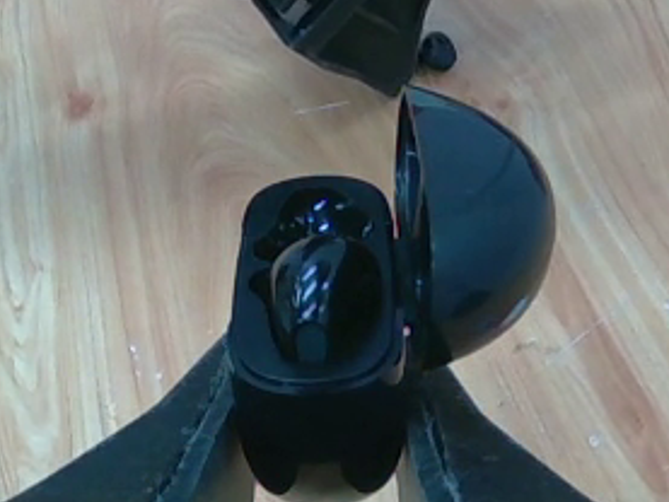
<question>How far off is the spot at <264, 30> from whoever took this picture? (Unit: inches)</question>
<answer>16.4 inches</answer>
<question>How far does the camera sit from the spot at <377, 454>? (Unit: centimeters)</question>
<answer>11.2 centimeters</answer>
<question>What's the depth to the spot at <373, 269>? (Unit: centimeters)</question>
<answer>11.1 centimeters</answer>
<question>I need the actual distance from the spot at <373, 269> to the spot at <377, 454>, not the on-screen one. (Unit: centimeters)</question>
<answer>2.2 centimeters</answer>
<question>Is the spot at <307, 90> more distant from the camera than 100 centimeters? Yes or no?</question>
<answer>no</answer>
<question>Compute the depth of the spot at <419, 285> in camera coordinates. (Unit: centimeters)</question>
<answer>10.3 centimeters</answer>
